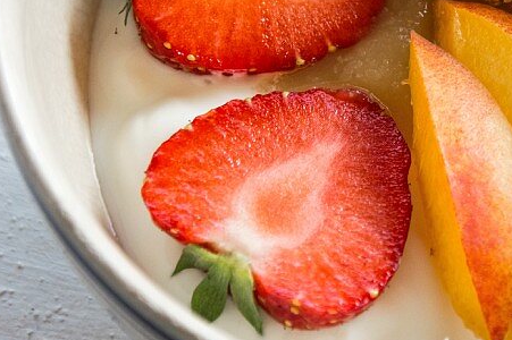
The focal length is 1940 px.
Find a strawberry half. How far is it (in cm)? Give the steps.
Pixel: (286, 204)
Edges: (144, 200), (409, 204)
Size in pixels = sqrt((409 - 144)**2 + (204 - 200)**2) = 265 px
Actual size ~ 3.9 cm
Depth = focal length * actual size / size in pixels = 1940 * 3.9 / 265 = 28.6 cm
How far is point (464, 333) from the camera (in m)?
0.279
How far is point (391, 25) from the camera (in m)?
0.306
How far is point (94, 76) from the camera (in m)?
0.297
